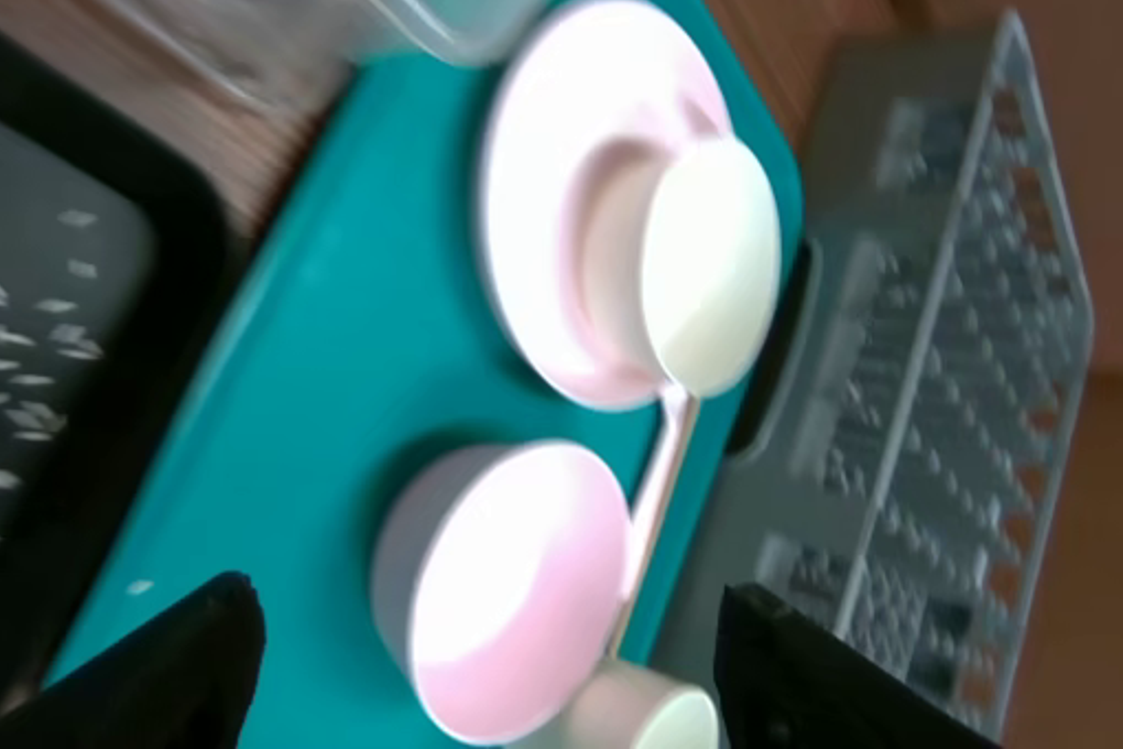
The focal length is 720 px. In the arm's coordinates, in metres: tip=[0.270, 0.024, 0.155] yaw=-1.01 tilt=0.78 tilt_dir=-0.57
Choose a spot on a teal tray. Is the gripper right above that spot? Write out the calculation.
Teal tray: at (364, 375)
Going straight down, the gripper lands at: (151, 415)
Error right in the picture ≈ 0.084 m
Error up in the picture ≈ -0.001 m
Picture right, in the arm's axes = (cos(yaw), sin(yaw)) = (cos(-1.01), sin(-1.01)) = (0.532, -0.847)
Picture up, in the arm's axes = (-sin(yaw), cos(yaw)) = (0.847, 0.532)
Move = error right × picture right + error up × picture up = 0.084 × (0.532, -0.847) + (-0.001) × (0.847, 0.532) = (0.044, -0.072) m
New position = tip + move = (0.270, 0.024) + (0.044, -0.072) = (0.314, -0.048) m
Distance to move = √(0.044² + (-0.072)²) = 0.084 m
Lined up (within 0.02 m)? 0.084 ≥ 0.02, so no
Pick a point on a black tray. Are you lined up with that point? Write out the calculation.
Black tray: at (40, 565)
Going straight down, the gripper lands at: (151, 415)
Error right in the picture ≈ -0.028 m
Error up in the picture ≈ -0.040 m
Picture right, in the arm's axes = (cos(yaw), sin(yaw)) = (cos(-1.01), sin(-1.01)) = (0.532, -0.847)
Picture up, in the arm's axes = (-sin(yaw), cos(yaw)) = (0.847, 0.532)
Move = error right × picture right + error up × picture up = -0.028 × (0.532, -0.847) + (-0.040) × (0.847, 0.532) = (-0.049, 0.002) m
New position = tip + move = (0.270, 0.024) + (-0.049, 0.002) = (0.221, 0.026) m
Distance to move = √((-0.049)² + 0.002²) = 0.049 m
Lined up (within 0.02 m)? 0.049 ≥ 0.02, so no
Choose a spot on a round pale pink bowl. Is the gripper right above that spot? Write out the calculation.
Round pale pink bowl: at (500, 547)
Going straight down, the gripper lands at: (151, 415)
Error right in the picture ≈ 0.153 m
Error up in the picture ≈ -0.089 m
Picture right, in the arm's axes = (cos(yaw), sin(yaw)) = (cos(-1.01), sin(-1.01)) = (0.532, -0.847)
Picture up, in the arm's axes = (-sin(yaw), cos(yaw)) = (0.847, 0.532)
Move = error right × picture right + error up × picture up = 0.153 × (0.532, -0.847) + (-0.089) × (0.847, 0.532) = (0.006, -0.177) m
New position = tip + move = (0.270, 0.024) + (0.006, -0.177) = (0.276, -0.153) m
Distance to move = √(0.006² + (-0.177)²) = 0.177 m
Lined up (within 0.02 m)? 0.177 ≥ 0.02, so no
